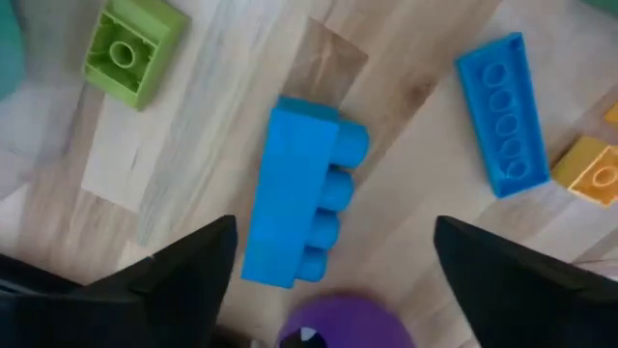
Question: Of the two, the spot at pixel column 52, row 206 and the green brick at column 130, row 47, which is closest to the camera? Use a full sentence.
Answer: In the depth comparison of the spot at pixel column 52, row 206 and the green brick at column 130, row 47, the closer one is the green brick at column 130, row 47.

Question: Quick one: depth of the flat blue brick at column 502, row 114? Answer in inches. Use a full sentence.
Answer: The flat blue brick at column 502, row 114 lies at roughly 7 inches from the camera.

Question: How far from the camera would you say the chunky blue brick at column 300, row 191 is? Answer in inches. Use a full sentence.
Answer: Measured from the camera, the chunky blue brick at column 300, row 191 is 7 inches away.

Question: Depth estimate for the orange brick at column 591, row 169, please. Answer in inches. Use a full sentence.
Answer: The depth of the orange brick at column 591, row 169 is 7 inches.

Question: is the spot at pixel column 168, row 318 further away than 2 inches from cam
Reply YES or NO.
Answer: YES

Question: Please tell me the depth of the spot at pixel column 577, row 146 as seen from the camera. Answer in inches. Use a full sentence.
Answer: Measured from the camera, the spot at pixel column 577, row 146 is 8 inches away.

